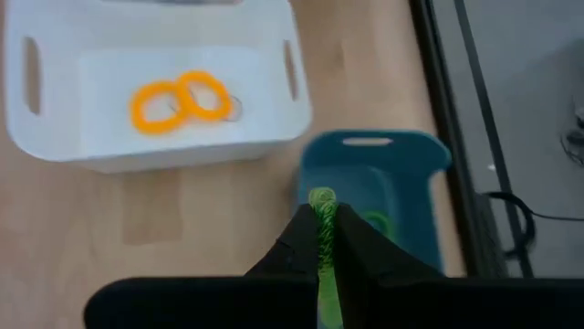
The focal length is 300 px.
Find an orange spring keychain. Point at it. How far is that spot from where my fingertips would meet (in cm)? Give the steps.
Where the fingertips would meet: at (321, 216), depth ≈ 10.9 cm
Orange spring keychain: at (177, 88), depth ≈ 27.7 cm
Ahead = object depth - fingertip depth = 27.7 - 10.9 = 16.8 cm
Right of the fingertips ≈ -12.0 cm
Down from the fingertips ≈ -9.2 cm
Distance = √(ahead² + right² + down²) = √(16.8² + (-12.0)² + (-9.2)²) = 22.6 cm
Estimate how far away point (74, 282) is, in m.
0.230
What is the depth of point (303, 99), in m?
0.236
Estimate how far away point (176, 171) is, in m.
0.269
